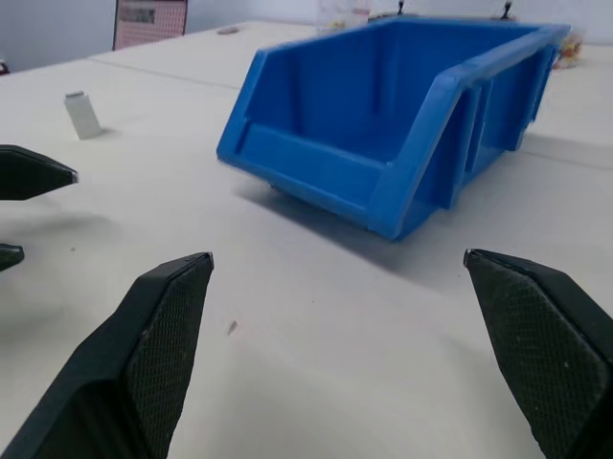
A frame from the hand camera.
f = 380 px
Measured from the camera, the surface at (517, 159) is 25.4 cm away.
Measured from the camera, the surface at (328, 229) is 20.3 cm away.
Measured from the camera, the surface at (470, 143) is 17.4 cm away.
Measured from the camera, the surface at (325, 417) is 11.9 cm away.
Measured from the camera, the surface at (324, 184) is 17.4 cm away.
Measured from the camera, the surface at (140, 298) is 7.0 cm away.
